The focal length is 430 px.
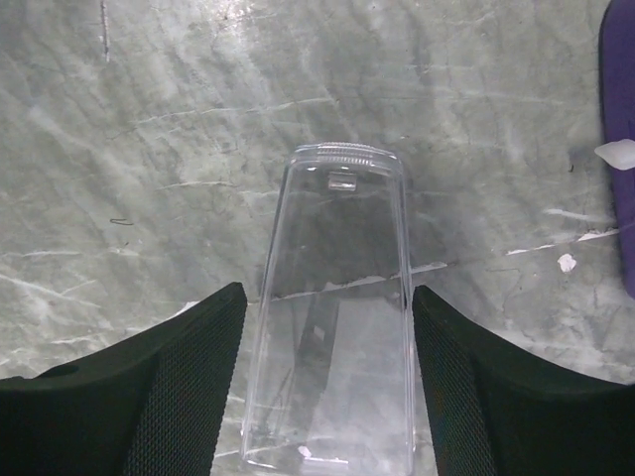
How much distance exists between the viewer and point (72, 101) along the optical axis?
14.3 cm

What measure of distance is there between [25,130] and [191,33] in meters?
0.069

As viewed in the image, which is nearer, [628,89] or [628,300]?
[628,89]

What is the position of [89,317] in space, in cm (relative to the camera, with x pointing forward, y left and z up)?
(18.3, 9.4, -3.3)

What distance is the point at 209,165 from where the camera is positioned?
0.147 m

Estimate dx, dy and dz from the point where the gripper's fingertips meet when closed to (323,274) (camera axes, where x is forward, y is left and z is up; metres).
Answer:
(0.011, 0.000, 0.005)

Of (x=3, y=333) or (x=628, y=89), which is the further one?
(x=3, y=333)

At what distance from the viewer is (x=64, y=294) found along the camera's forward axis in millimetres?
179

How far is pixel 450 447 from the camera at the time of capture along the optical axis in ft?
0.296

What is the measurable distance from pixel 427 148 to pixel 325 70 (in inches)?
1.56

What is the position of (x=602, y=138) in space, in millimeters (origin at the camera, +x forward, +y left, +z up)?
(127, -88, 31)

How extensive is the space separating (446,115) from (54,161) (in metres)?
0.134

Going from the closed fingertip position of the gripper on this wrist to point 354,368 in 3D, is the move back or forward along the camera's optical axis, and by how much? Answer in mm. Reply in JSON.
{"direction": "forward", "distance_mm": 30}

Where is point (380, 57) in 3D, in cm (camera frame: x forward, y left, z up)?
(12.5, -1.9, 5.3)

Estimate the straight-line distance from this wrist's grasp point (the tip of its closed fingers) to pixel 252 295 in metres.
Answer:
0.034

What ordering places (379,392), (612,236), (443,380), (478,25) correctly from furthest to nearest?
(379,392) → (612,236) → (478,25) → (443,380)

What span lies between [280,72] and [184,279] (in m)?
0.086

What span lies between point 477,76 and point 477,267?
65mm

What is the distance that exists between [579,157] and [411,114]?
0.182ft

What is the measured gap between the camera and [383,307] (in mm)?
164

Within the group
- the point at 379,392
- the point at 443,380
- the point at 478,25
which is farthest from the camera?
the point at 379,392

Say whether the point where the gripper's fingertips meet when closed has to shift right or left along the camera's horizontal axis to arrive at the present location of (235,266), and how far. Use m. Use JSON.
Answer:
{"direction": "left", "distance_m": 0.033}

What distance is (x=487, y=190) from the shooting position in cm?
13.9

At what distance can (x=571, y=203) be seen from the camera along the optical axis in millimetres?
138

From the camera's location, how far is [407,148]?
0.447 ft

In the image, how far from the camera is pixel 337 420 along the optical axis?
0.636 feet
